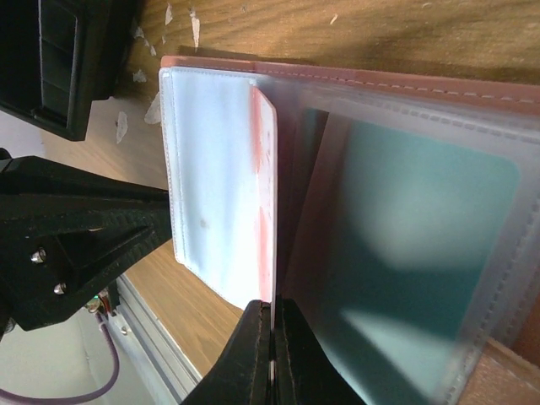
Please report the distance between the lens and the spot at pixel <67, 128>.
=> 0.203 m, roughly.
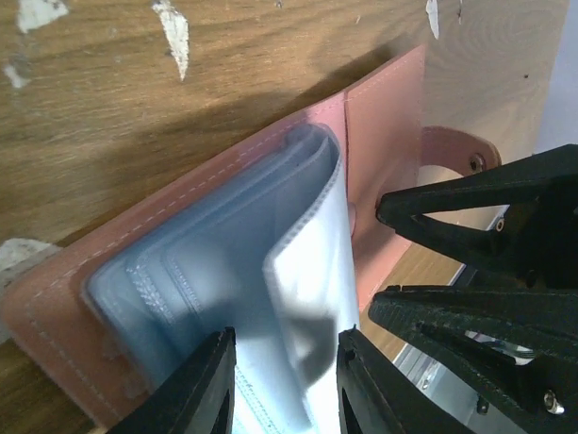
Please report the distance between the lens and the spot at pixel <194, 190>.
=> 0.085 m, roughly.
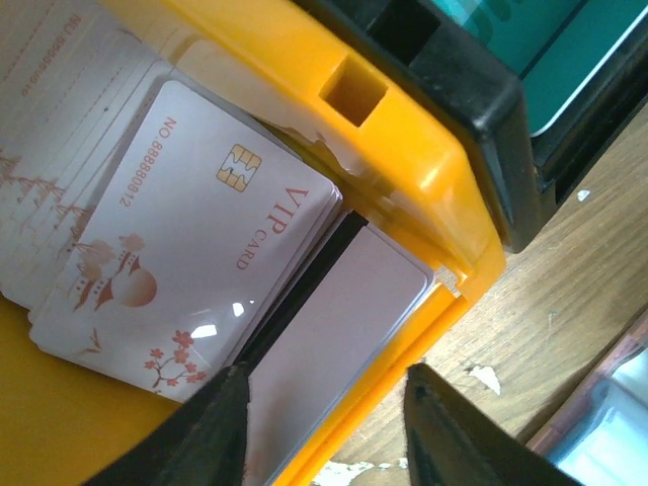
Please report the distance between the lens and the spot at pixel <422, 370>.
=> 0.086 m, roughly.
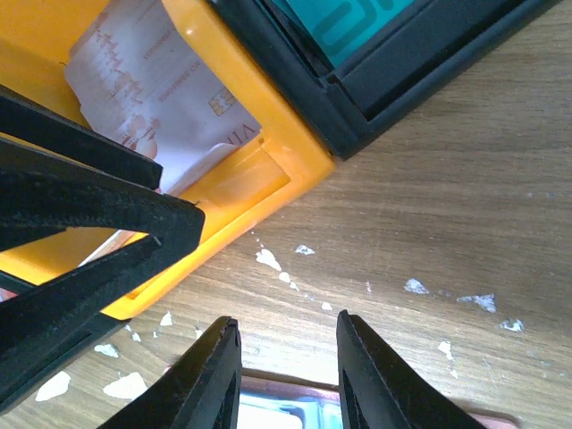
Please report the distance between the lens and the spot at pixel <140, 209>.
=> 0.086 m, roughly.
